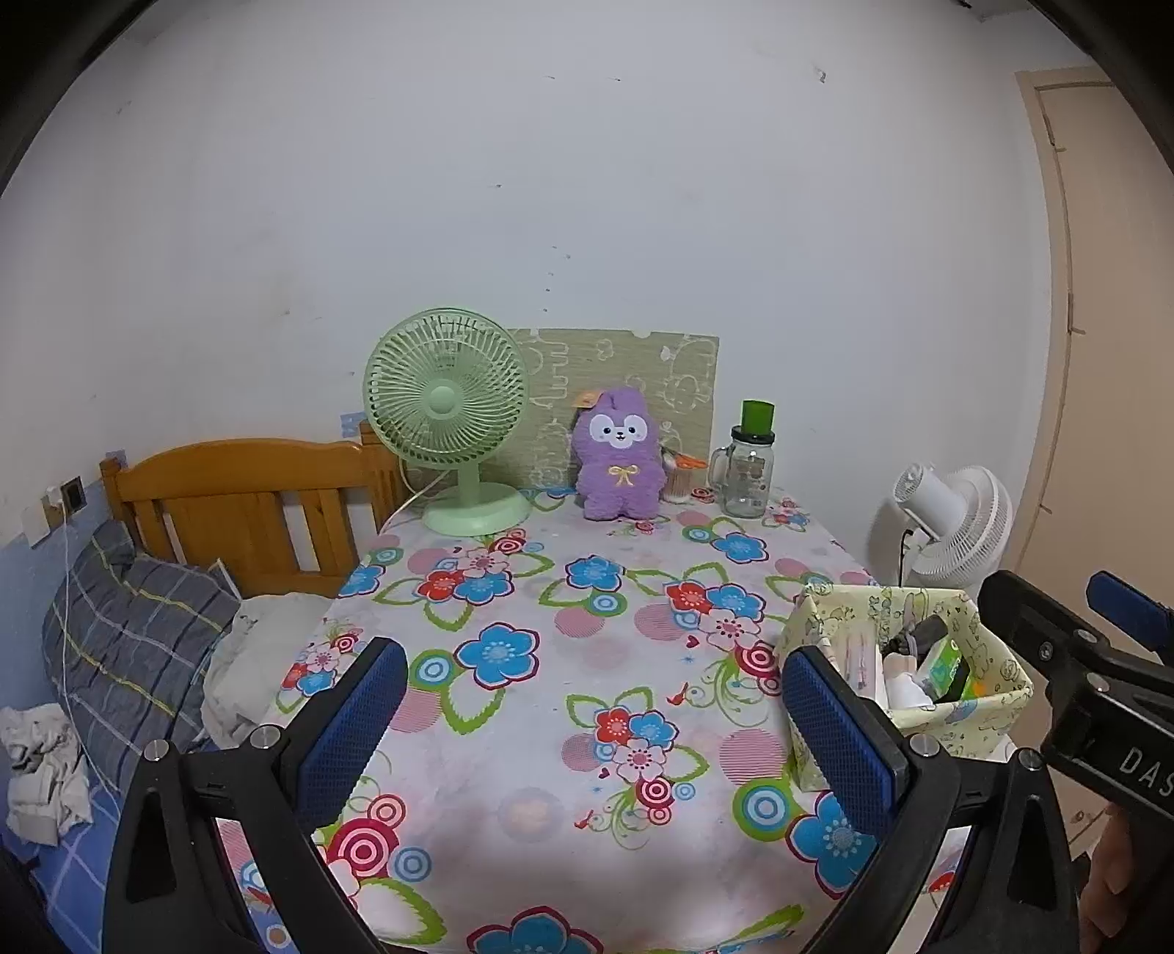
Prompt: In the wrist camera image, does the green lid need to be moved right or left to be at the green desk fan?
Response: Left.

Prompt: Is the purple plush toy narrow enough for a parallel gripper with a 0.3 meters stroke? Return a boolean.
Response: True

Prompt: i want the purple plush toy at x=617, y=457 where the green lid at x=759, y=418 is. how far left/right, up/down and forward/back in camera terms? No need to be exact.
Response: Right by 0.22 meters, up by 0.06 meters and back by 0.03 meters.

